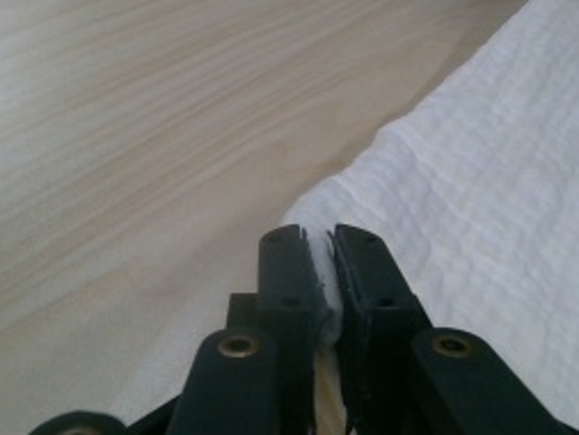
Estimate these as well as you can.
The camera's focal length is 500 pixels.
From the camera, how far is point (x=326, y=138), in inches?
Estimated at 7.8 inches.

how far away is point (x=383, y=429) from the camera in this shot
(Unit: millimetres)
Its depth is about 80 millimetres.

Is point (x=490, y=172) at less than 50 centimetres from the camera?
Yes

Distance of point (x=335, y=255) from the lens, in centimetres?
10.5 centimetres or so.

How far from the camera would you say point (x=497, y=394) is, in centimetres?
I'd say 6.1 centimetres.

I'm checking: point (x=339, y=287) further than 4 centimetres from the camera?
Yes

